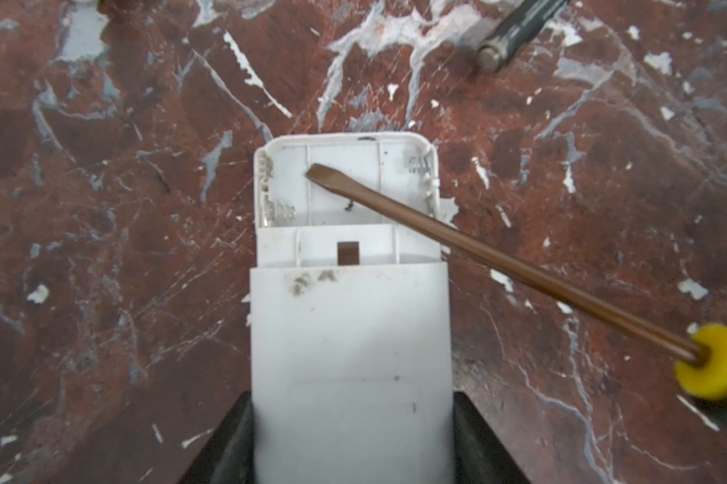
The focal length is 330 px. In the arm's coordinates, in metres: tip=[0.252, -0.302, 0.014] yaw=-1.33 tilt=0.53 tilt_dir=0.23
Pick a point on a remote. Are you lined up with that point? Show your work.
Remote: at (349, 330)
Spot straight below the gripper: (356, 415)
Error right in the image ~ -0.002 m
Error up in the image ~ 0.025 m
Image right, in the arm's axes = (cos(yaw), sin(yaw)) = (cos(-1.33), sin(-1.33)) = (0.238, -0.971)
Image up, in the arm's axes = (-sin(yaw), cos(yaw)) = (0.971, 0.238)
Move = error right * image right + error up * image up = -0.002 * (0.238, -0.971) + 0.025 * (0.971, 0.238) = (0.024, 0.008) m
New position = tip + move = (0.252, -0.302) + (0.024, 0.008) = (0.276, -0.294) m
Distance to move = sqrt(0.024**2 + 0.008**2) = 0.025 m
Lined up (within 0.02 m)? 0.025 >= 0.02, so no
